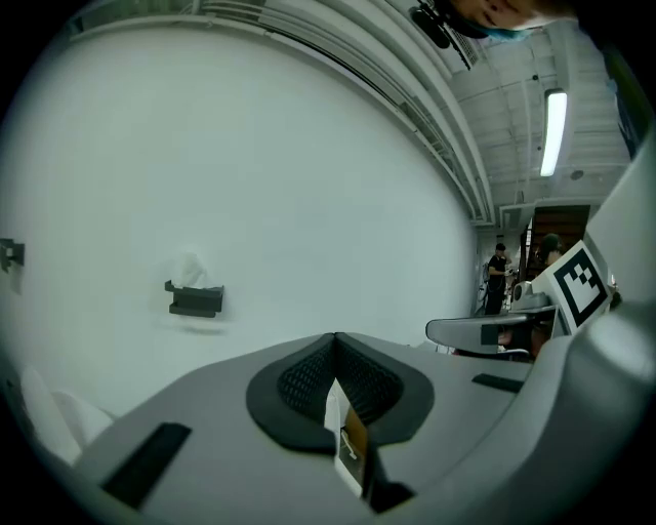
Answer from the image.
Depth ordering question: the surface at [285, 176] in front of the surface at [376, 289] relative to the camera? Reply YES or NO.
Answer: YES
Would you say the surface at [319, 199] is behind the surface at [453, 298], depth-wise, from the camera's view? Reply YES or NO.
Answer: NO
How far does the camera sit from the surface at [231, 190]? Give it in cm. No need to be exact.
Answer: 45 cm
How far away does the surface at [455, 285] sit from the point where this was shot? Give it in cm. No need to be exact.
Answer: 169 cm
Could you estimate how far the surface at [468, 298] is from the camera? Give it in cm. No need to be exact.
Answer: 230 cm
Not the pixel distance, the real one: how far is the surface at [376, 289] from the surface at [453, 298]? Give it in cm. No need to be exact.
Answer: 162 cm
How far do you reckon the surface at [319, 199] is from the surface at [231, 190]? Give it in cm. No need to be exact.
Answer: 34 cm
